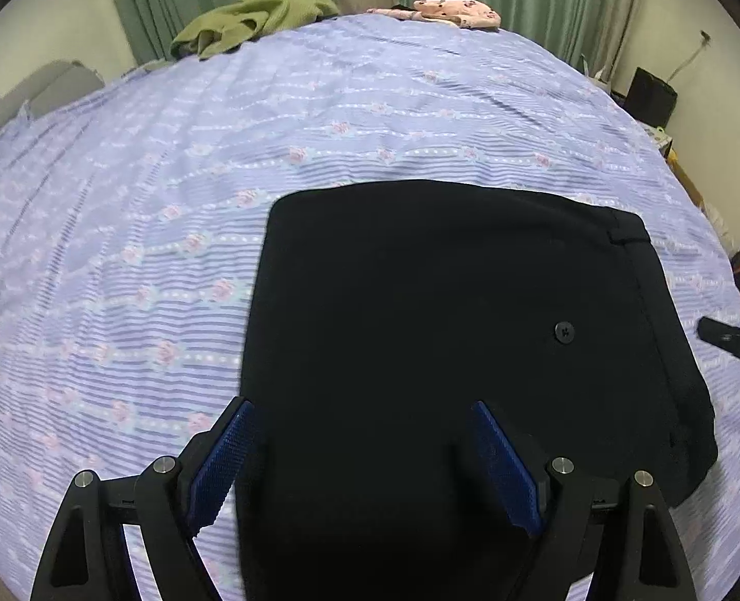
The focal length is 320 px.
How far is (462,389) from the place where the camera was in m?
0.168

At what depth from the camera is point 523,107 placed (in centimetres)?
35.7

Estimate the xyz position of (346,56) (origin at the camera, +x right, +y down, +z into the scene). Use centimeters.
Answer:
(-3.9, -45.1, 45.3)

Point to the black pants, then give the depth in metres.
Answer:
(444,354), 0.178 metres

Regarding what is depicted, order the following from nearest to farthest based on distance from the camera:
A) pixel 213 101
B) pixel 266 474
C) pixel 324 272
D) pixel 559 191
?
pixel 266 474
pixel 324 272
pixel 559 191
pixel 213 101

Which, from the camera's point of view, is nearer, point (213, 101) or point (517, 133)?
point (517, 133)

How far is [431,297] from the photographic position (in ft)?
0.639

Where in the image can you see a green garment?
(248,21)

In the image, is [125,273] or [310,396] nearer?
[310,396]

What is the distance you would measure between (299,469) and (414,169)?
26.2 cm

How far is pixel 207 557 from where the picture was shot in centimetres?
13.0

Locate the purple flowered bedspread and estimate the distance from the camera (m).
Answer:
(161, 224), 0.260 m

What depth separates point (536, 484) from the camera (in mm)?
63

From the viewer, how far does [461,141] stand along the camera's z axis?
0.301 metres

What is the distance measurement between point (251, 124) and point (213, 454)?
1.247ft

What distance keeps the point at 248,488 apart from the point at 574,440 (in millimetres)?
193

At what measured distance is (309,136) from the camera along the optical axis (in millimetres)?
305

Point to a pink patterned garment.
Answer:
(454, 12)

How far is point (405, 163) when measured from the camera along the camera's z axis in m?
0.281

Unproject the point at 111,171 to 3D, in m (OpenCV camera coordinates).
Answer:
(-0.387, -0.203, 0.328)

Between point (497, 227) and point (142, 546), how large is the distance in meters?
0.352
